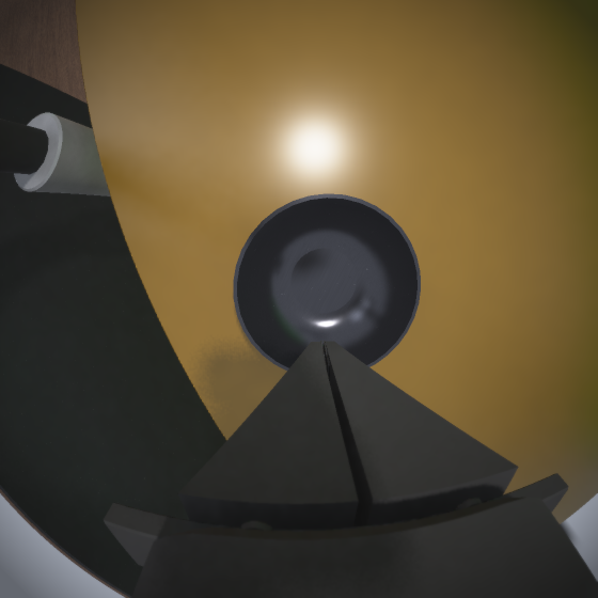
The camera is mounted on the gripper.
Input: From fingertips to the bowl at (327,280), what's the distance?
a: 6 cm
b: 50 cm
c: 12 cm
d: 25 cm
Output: c
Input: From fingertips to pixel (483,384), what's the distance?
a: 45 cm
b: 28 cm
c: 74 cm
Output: b
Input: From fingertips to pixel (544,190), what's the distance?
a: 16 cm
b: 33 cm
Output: b
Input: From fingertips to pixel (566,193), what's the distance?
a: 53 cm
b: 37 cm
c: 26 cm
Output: b
